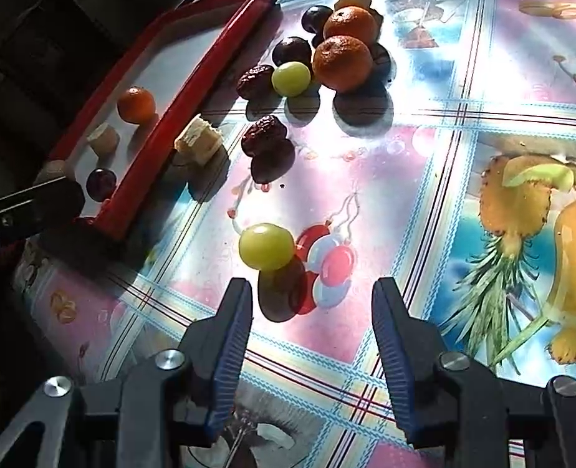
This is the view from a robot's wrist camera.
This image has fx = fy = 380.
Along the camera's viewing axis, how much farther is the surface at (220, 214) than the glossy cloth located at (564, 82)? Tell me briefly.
Close to 7.3 centimeters.
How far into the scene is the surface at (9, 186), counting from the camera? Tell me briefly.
169.3 centimeters, roughly.
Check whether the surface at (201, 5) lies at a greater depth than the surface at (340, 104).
Yep.
